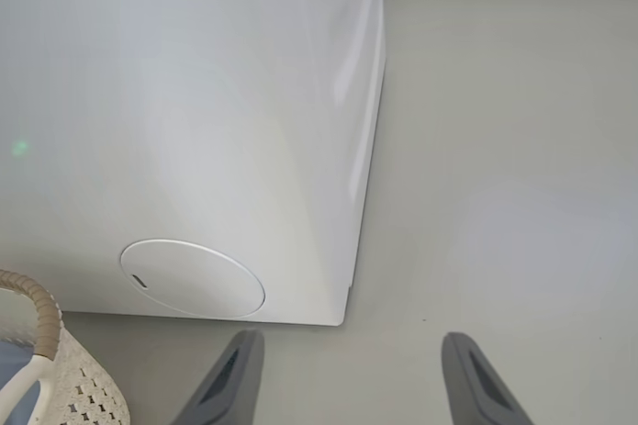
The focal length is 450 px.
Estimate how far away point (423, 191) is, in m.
0.46
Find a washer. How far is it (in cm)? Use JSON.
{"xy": [117, 123], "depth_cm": 20.8}
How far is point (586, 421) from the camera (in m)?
0.31
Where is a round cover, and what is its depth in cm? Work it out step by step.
Pixel: (191, 278)
Edge pixels: (120, 255), (264, 303)
Span in the image = √((264 − 120)² + (303 − 255)²) = 152 px
Physical span ≈ 10.3 cm
Distance = focal length × physical span / span in the image = 450 × 10.3 / 152 = 30.5 cm
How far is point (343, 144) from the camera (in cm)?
31.4
